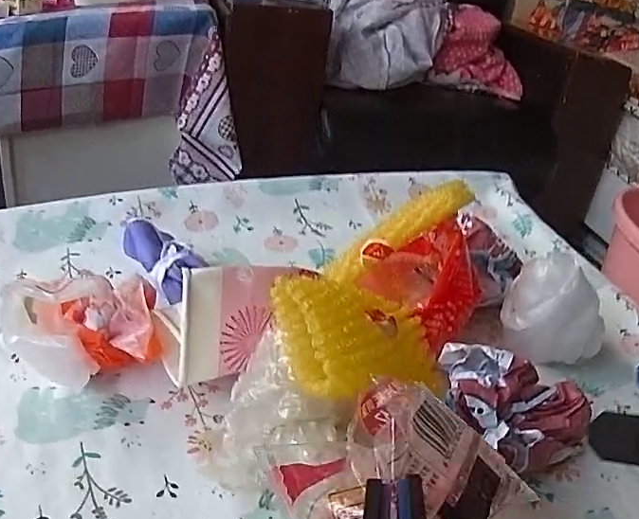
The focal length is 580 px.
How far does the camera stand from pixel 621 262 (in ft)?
1.401

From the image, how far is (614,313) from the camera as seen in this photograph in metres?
0.364

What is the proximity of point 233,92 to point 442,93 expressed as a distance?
484 millimetres

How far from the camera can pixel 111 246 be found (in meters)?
0.366

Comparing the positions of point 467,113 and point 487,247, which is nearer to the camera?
point 487,247

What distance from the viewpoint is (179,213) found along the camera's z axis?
400mm

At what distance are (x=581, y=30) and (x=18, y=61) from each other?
4.876ft

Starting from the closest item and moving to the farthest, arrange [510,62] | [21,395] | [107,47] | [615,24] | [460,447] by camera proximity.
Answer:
1. [460,447]
2. [21,395]
3. [107,47]
4. [510,62]
5. [615,24]

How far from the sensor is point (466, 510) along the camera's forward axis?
0.137 m

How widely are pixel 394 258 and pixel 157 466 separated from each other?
0.489ft

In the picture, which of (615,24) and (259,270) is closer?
(259,270)

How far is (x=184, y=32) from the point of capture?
0.957m

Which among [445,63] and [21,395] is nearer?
[21,395]

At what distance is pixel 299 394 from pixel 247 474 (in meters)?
0.056

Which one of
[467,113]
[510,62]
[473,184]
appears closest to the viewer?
[473,184]

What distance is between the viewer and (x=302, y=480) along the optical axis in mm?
148

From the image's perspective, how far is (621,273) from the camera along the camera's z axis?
1.403 feet

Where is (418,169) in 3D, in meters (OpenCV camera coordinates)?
(0.192, -0.182, 1.140)

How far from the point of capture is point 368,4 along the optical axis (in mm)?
1269

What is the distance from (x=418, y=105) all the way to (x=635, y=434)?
1.063m

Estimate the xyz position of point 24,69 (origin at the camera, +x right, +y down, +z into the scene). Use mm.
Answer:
(-513, -342, 884)

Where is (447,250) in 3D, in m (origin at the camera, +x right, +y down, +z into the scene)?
(0.064, -0.005, 0.288)

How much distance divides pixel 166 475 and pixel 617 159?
137.3 centimetres
